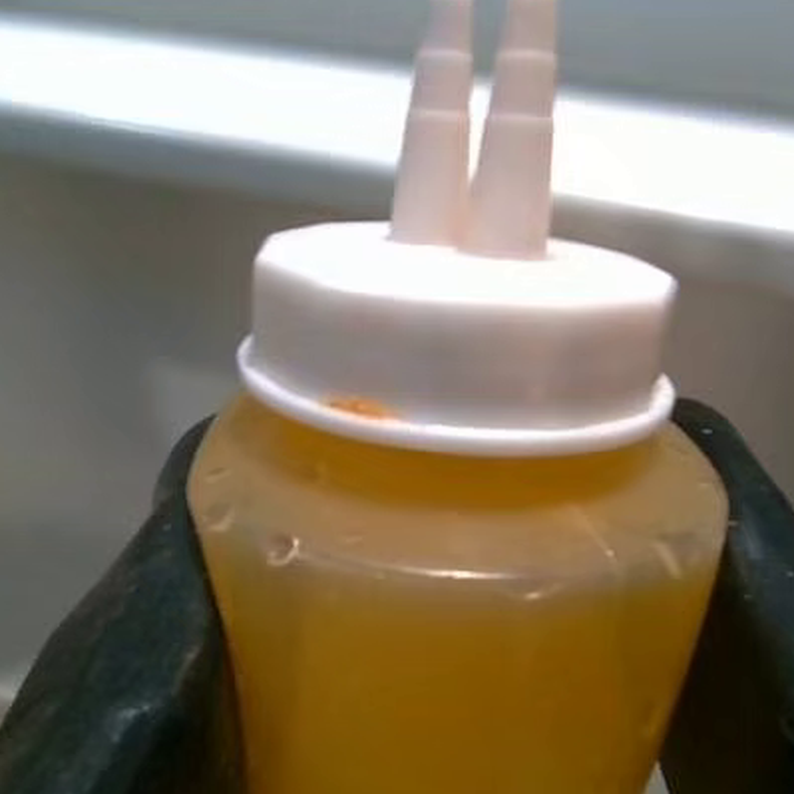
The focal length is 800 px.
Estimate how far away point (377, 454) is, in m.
0.06
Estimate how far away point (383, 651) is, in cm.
5.7
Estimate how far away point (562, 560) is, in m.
0.06
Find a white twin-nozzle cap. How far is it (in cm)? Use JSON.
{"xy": [444, 329], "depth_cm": 5.6}
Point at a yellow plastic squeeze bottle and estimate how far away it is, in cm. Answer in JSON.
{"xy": [462, 524], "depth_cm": 5.8}
